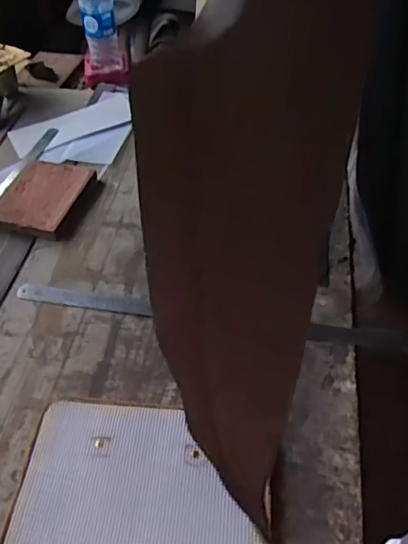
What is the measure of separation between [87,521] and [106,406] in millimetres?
142

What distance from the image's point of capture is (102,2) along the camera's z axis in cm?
125.8

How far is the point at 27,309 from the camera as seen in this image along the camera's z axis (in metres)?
0.797

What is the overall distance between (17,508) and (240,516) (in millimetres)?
246

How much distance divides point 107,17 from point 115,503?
1.114 metres

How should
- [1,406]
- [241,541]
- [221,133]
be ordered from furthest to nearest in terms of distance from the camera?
[1,406]
[221,133]
[241,541]

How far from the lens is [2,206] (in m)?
0.968

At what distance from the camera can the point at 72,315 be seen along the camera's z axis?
0.785 m

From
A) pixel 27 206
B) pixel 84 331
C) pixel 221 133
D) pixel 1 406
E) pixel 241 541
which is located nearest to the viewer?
pixel 241 541

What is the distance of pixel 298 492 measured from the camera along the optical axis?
589 mm

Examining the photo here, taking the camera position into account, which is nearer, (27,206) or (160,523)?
(160,523)

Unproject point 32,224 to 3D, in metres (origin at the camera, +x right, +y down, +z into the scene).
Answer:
(-0.301, -0.083, 0.906)

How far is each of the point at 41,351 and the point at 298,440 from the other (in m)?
0.374

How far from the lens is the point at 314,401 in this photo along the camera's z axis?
692 millimetres

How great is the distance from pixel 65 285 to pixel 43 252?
103 mm

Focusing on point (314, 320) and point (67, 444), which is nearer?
point (67, 444)

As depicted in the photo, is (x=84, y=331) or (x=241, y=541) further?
(x=84, y=331)

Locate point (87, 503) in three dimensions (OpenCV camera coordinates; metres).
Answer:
(-0.129, 0.256, 0.571)

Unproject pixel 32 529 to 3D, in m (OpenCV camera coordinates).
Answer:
(-0.186, 0.277, 0.553)

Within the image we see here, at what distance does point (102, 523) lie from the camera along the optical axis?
1.830ft

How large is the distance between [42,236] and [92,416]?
1.273 feet

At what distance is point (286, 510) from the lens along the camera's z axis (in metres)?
0.569

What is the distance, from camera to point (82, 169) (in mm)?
1025
